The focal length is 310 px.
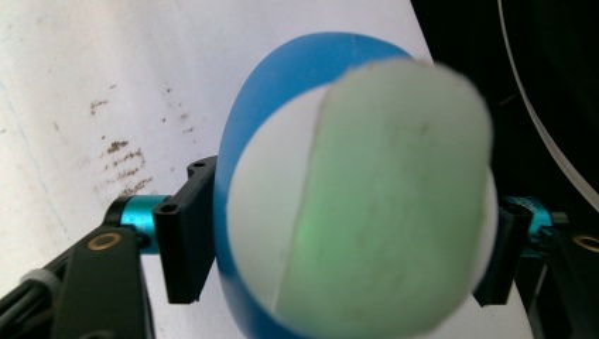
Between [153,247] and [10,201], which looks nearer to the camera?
[153,247]

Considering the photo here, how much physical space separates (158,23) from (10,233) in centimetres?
19.1

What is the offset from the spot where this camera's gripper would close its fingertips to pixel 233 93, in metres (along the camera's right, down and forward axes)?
(-0.057, -0.062, 0.109)

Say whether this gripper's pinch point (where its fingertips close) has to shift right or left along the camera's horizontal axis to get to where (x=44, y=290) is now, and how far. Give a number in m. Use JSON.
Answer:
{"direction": "left", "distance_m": 0.062}

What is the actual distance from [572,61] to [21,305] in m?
0.38

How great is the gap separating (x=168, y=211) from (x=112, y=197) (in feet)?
0.59

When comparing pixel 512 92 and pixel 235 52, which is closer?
pixel 235 52

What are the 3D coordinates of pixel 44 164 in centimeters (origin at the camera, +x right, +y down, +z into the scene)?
(-18.8, -0.4, 22.4)

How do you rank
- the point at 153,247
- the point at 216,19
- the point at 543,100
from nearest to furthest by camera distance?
the point at 153,247
the point at 216,19
the point at 543,100

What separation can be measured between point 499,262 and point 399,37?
18.5cm

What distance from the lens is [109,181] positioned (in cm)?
22.4

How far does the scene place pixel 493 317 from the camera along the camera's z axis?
22.5 centimetres

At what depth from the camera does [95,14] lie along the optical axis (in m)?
0.22

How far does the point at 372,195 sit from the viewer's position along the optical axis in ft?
0.20

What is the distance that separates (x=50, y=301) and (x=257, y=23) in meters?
0.21

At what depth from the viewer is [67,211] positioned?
0.23 m

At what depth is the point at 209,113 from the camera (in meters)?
0.22

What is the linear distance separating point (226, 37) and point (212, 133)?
0.07 metres

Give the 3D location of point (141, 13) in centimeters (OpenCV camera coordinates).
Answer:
(-11.4, -11.3, 22.1)

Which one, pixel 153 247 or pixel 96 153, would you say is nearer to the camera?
pixel 153 247

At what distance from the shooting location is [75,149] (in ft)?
0.73

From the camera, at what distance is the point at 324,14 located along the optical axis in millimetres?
220

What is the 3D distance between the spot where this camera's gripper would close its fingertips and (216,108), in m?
0.14

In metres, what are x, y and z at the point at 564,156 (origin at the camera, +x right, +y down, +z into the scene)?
(0.263, -0.014, 0.302)

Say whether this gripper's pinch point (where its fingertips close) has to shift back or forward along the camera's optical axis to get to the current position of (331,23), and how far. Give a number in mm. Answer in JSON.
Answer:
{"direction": "forward", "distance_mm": 107}

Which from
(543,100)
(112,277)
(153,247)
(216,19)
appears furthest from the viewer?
(543,100)

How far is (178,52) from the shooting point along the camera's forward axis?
221mm
